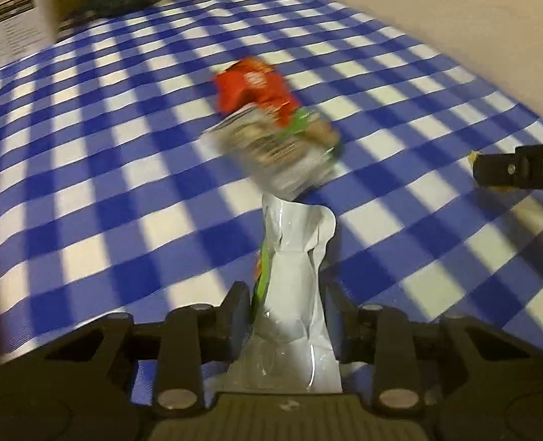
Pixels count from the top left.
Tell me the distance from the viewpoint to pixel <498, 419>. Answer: 1.9 in
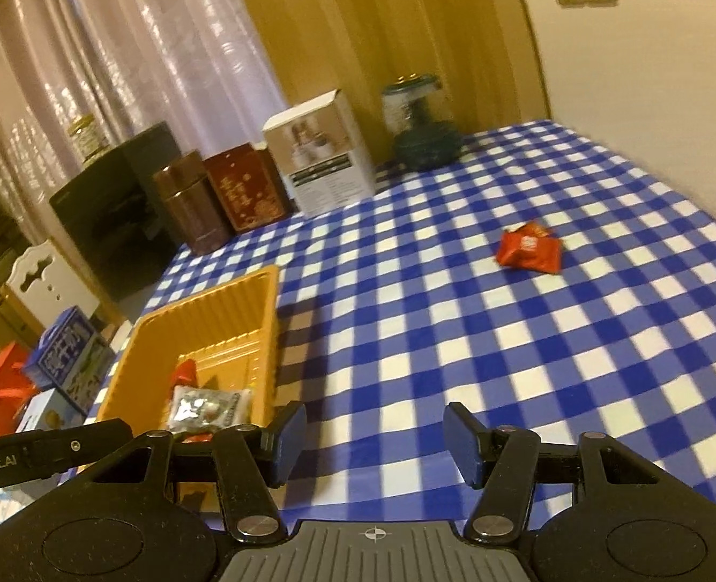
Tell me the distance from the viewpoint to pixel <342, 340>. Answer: 16.2 in
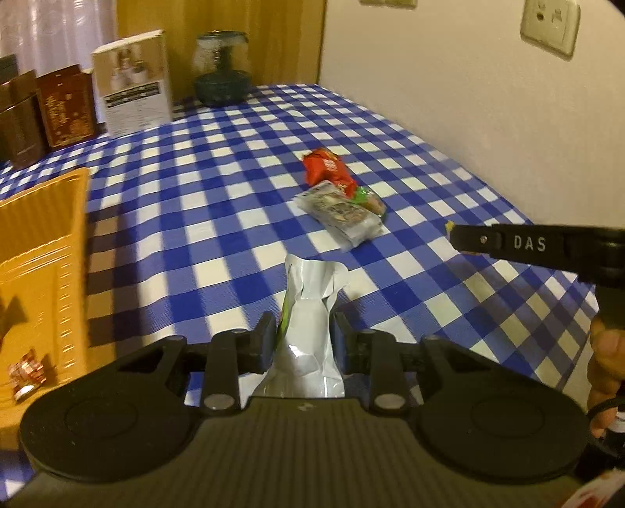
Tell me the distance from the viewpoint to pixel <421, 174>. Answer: 15.2 in
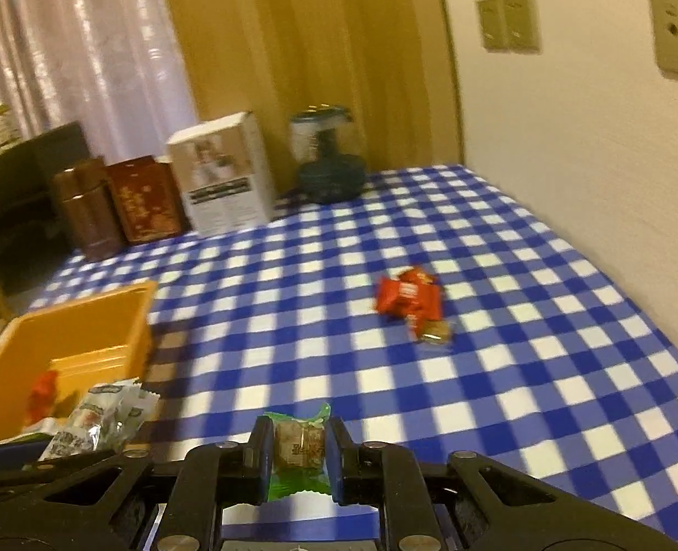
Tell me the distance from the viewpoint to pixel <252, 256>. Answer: 23.4 in
